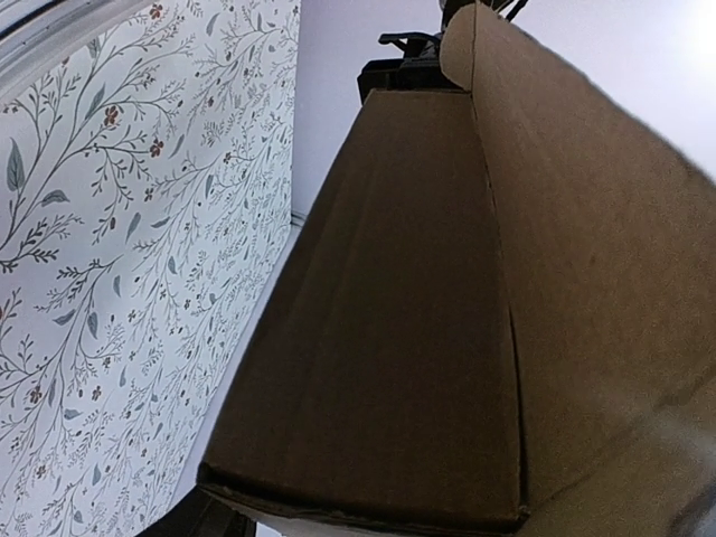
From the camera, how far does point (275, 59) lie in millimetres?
492

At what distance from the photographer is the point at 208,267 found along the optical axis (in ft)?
1.75

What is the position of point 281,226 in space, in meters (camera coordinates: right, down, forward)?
(-0.181, -0.092, 0.867)

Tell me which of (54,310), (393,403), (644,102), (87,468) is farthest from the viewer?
(644,102)

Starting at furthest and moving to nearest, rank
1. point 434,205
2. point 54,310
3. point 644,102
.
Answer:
point 644,102, point 54,310, point 434,205

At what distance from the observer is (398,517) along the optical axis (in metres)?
0.06

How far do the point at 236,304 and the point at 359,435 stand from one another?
2.304ft

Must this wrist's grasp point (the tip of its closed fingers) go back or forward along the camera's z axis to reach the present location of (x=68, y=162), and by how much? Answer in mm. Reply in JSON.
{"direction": "forward", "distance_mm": 116}

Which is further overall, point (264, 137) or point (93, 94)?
point (264, 137)

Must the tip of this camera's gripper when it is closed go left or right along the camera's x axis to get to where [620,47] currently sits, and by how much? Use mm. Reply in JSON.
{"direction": "right", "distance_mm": 409}

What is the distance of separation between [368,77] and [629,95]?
21.91 inches

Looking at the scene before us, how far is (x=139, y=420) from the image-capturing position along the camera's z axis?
1.383 ft

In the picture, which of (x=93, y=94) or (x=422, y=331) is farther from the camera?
(x=93, y=94)

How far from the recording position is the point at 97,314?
0.971 feet

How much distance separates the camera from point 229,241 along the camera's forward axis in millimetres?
582

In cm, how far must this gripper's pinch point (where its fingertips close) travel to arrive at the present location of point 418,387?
3.7

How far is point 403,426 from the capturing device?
0.219 ft

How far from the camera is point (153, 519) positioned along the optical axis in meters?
0.52

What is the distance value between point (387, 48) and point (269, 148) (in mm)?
261

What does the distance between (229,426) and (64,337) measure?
0.964ft

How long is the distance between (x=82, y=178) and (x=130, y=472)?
16.38 inches

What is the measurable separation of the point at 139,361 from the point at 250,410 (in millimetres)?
417

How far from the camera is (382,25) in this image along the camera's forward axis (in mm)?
529

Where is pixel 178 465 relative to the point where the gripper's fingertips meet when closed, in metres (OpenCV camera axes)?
(-0.350, 0.331, 0.516)

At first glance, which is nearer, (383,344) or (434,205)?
(383,344)

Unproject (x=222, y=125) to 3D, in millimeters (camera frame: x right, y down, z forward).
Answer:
(-167, -171, 423)

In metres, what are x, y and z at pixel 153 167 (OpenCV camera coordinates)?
(-0.196, -0.094, 0.319)
